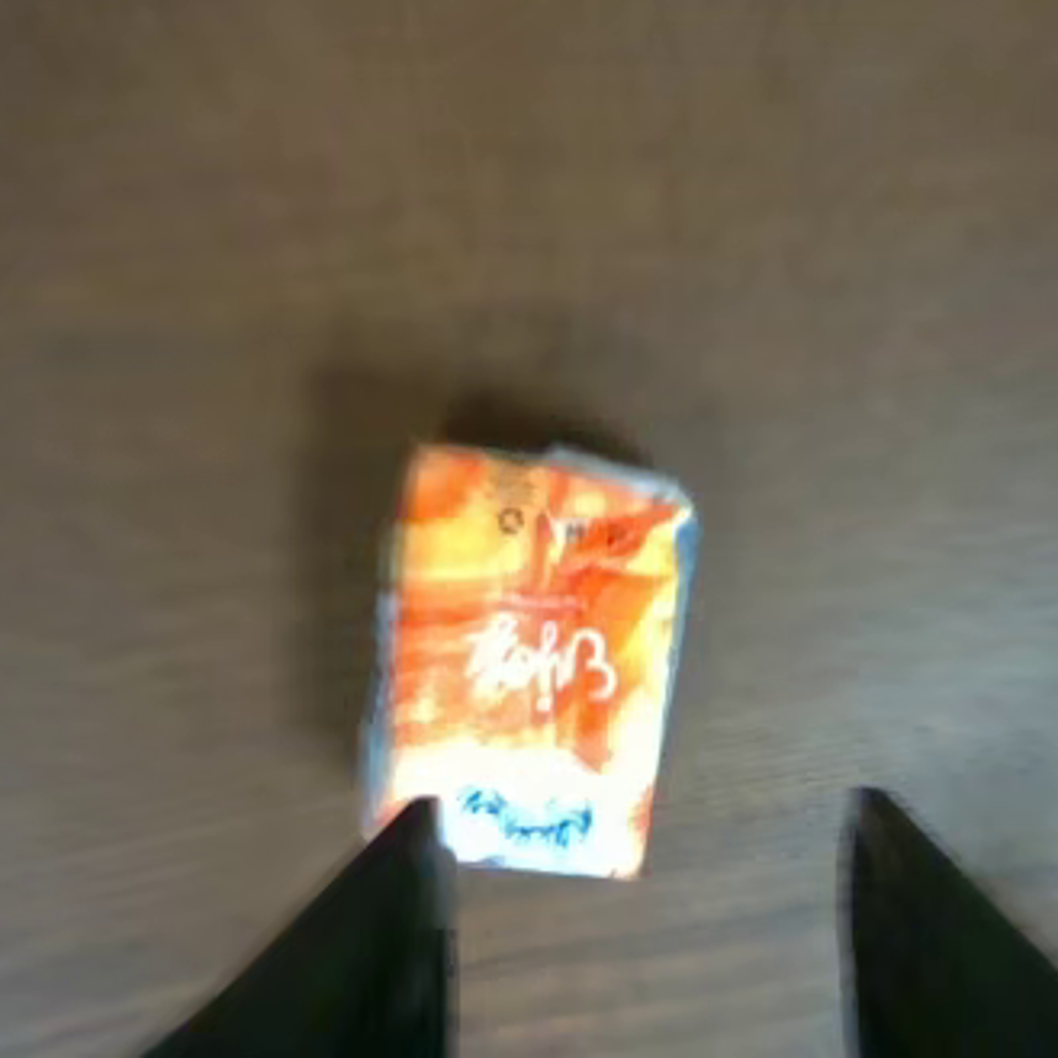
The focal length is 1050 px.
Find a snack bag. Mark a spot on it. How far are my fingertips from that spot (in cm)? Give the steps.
Where the fingertips would meet: pixel (646, 851), depth ≈ 9.5 cm
Snack bag: pixel (541, 554), depth ≈ 18.6 cm
Forward = object depth − fingertip depth = 18.6 − 9.5 = 9.1 cm
Right of the fingertips ≈ -2.0 cm
Down from the fingertips ≈ -2.1 cm
Total distance = √(forward² + right² + down²) = √(9.1² + (-2.0)² + (-2.1)²) = 9.6 cm
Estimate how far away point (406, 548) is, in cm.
18.3
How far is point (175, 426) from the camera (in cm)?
19.8
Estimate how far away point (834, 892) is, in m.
0.237
